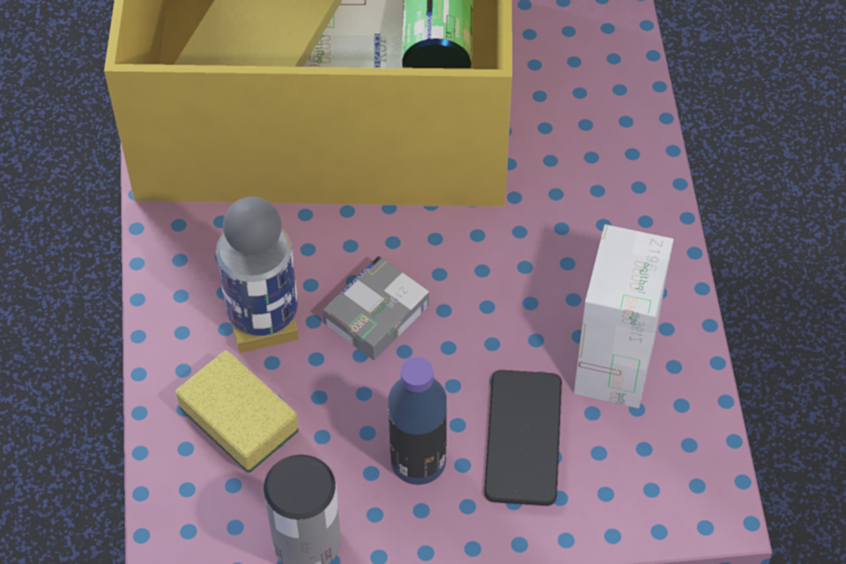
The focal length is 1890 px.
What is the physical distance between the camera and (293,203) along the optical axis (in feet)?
6.681

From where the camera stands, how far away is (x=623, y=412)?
189.5 cm

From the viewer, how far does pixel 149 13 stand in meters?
2.066

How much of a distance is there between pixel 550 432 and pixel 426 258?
9.69 inches

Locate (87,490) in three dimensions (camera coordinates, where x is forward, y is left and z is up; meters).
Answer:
(2.855, 0.507, -0.315)

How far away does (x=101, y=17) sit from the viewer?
3.366 m

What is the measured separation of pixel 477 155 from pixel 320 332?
24.5 cm

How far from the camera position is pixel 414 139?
1.937m

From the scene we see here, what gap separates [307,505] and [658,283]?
0.388m

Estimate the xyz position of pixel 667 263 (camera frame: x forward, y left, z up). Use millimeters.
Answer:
(1783, -231, 18)

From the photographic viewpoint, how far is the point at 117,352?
2.987m

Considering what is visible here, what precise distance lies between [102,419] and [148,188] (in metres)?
0.976

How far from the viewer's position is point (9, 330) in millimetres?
3009

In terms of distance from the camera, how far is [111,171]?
318.0 cm

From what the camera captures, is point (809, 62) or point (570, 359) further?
point (809, 62)

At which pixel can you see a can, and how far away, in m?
(437, 34), 1.978 m

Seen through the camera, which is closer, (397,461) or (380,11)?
(397,461)

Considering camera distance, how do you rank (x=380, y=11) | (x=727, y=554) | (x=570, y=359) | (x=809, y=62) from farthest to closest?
(x=809, y=62), (x=380, y=11), (x=570, y=359), (x=727, y=554)
